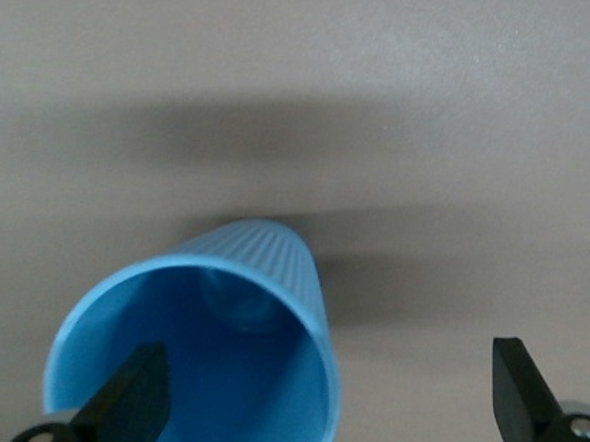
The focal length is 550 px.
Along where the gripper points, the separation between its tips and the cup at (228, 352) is 66 millimetres.
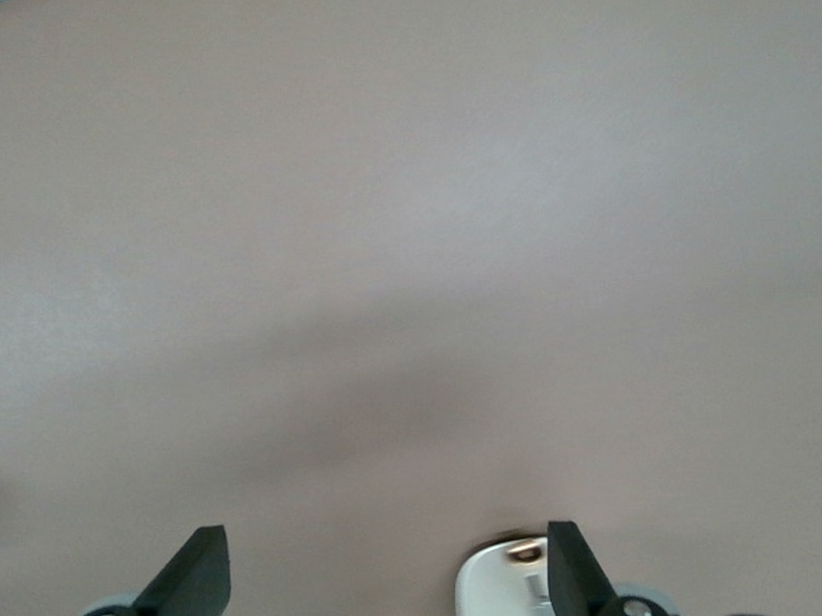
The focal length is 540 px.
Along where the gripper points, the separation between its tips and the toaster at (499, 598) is 284 millimetres.
